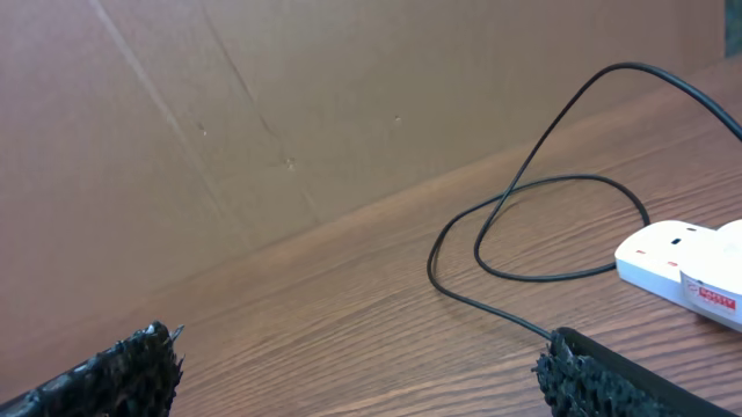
Query: how much left or right till im lined up with the charger near 666,264
A: 0.212 m left
B: 0.212 m right
Result: B
Query: Tell me how much farther the gripper must advance to line up with the charger near 666,264.
A: 0.052 m
B: 0.030 m
C: 0.155 m
D: 0.089 m
Result: C
